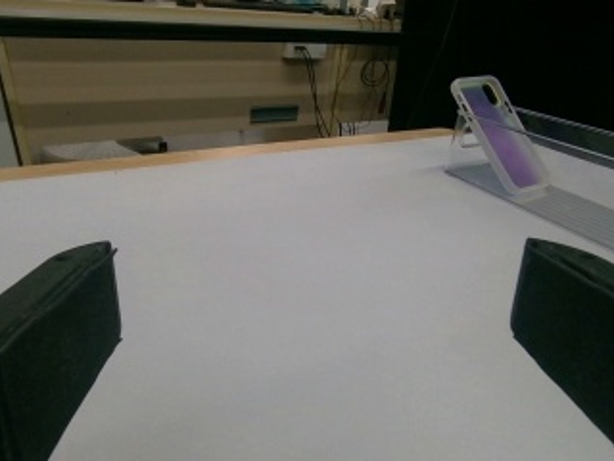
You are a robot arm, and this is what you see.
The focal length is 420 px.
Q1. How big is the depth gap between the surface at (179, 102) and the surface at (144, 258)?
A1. 113.3 centimeters.

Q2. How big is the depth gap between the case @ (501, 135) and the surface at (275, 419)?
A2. 28.2 centimeters.

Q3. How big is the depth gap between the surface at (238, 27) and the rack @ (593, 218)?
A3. 67.8 centimeters.

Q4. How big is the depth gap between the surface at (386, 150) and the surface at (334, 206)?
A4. 16.7 centimeters.

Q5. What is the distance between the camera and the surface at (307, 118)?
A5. 172.2 centimeters.

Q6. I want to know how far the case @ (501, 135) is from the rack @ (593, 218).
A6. 12.1 centimeters.

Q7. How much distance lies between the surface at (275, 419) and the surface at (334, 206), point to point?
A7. 23.8 centimeters.

